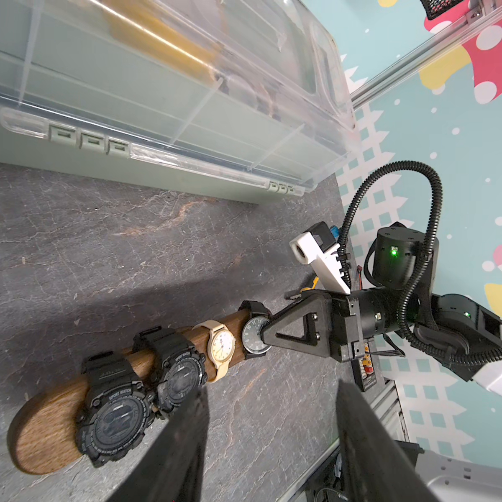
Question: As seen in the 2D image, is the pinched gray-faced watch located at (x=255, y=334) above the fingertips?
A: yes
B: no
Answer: A

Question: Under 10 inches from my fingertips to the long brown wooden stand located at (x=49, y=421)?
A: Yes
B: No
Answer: A

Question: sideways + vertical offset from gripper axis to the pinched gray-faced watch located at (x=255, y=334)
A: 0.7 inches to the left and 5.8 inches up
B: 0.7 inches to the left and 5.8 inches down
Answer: B

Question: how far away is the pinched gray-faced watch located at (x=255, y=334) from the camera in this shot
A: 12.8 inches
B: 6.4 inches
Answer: A

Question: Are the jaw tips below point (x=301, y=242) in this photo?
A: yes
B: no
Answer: A

